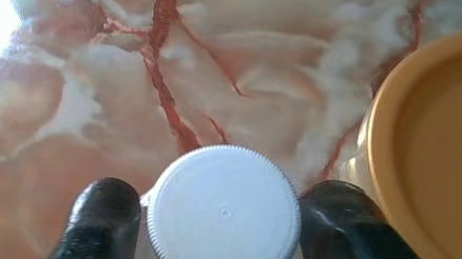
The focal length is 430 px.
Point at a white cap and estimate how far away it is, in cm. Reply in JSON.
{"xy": [224, 217], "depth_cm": 9.3}
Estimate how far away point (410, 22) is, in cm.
25.0
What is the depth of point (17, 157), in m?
0.228
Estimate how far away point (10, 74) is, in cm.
25.1
